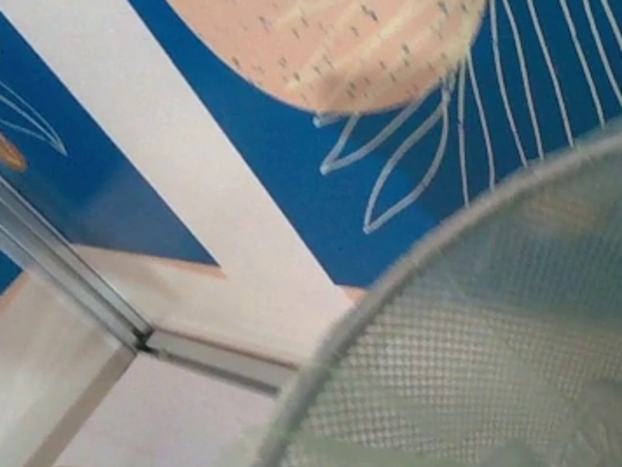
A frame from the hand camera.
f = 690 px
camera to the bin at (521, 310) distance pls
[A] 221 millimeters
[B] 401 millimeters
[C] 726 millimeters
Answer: A
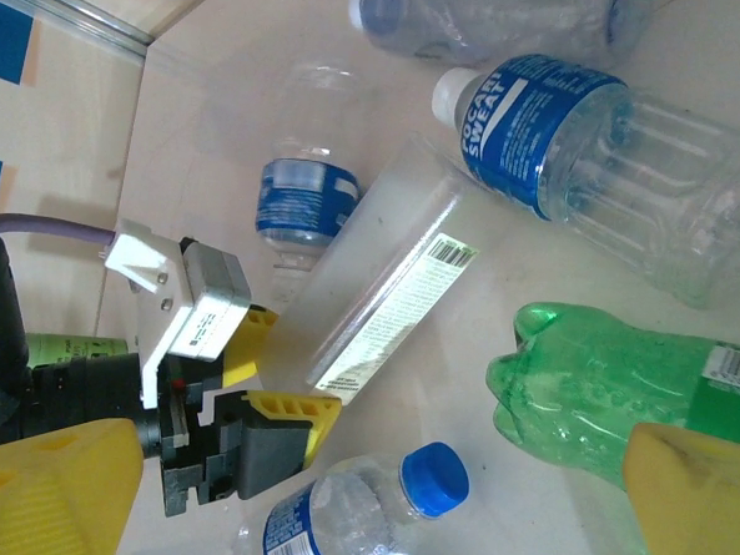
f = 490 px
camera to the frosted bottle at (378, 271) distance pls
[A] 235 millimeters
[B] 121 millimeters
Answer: A
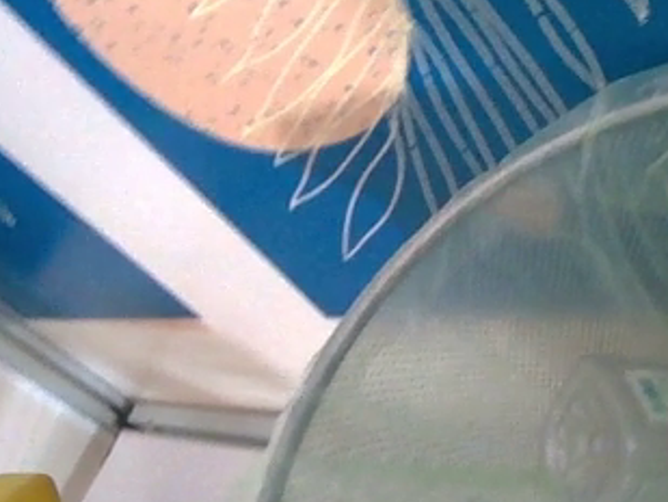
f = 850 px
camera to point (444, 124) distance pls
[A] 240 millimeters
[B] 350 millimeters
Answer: B
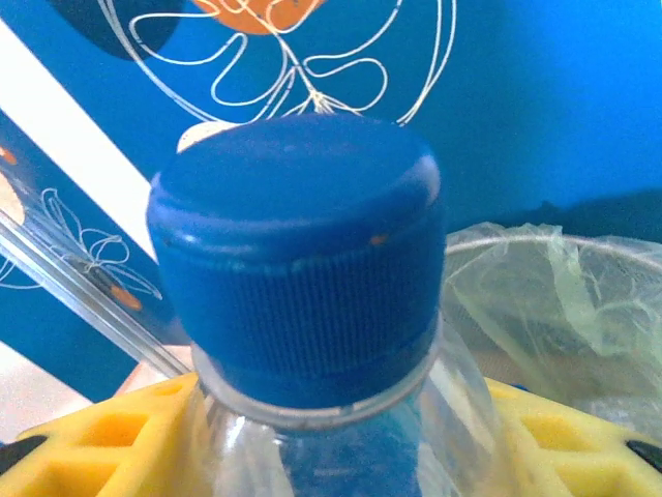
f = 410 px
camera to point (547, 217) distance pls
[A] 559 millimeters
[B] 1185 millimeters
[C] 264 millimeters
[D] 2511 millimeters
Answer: C
